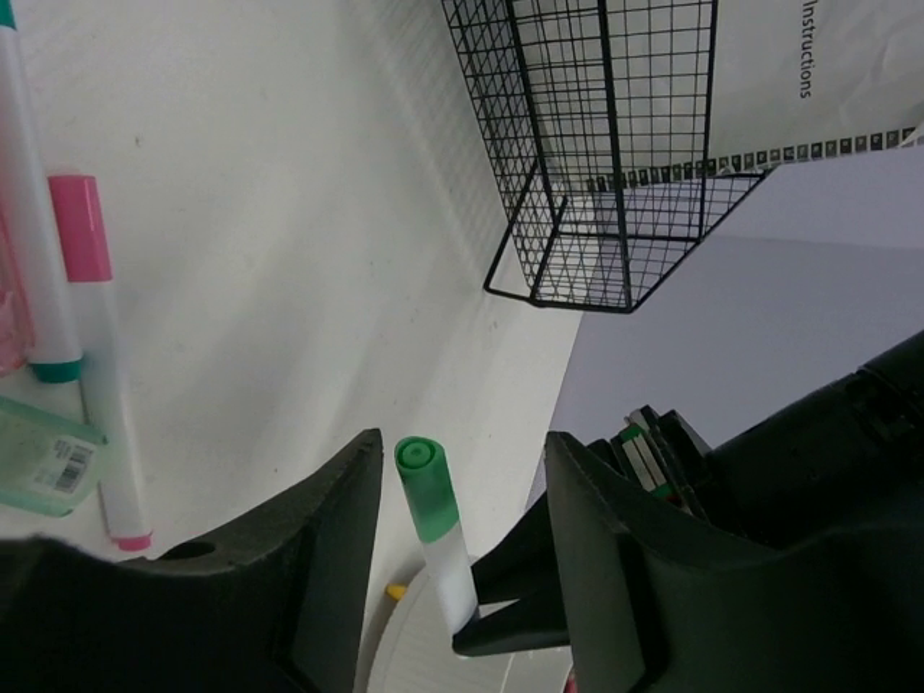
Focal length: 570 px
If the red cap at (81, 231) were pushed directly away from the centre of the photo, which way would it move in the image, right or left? left
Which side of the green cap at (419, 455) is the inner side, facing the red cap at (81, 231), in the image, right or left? left
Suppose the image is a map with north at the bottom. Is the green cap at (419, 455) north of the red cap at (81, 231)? yes
